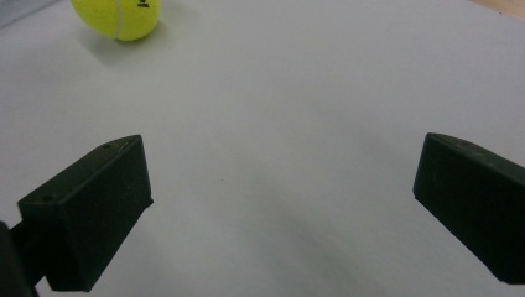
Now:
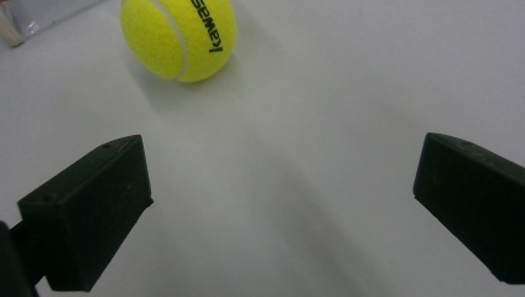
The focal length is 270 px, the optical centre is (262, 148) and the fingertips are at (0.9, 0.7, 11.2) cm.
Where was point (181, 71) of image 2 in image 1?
[119, 24]
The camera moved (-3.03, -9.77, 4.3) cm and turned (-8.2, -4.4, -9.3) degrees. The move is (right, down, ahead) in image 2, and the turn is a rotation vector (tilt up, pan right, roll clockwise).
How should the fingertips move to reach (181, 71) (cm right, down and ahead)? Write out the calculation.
Match in image 1: (119, 24)
Lens distortion: small
Without the rotation = (119, 24) rotated by (8.2, 4.4, 9.3) degrees = (159, -42)
Shift in y = -42 - 71 = -113 px
Pixels from centre = -42 - 148 = -190 px
Depth = (focal length * move down - pixels from centre * move ahead) / shift = (270 * (-9.77) - (-190) * 4.3) / (-113) = (-2637.9 - (-817)) / (-113) = -1820.9 / (-113) = 16.1 cm
Right of the camera = (x - centre x) * depth / focal length = (181 - 262) * 16.1 / 270 = -4.8 cm
Down from the camera = (y - centre y) * depth / focal length = (71 - 148) * 16.1 / 270 = -4.6 cm
Offset = (right, down, depth) - fingertips = (-4.8, -4.6, 16.1) - (0.9, 0.7, 11.2) = (-5.7, -5.3, 4.9) cm
Between the fingers? no
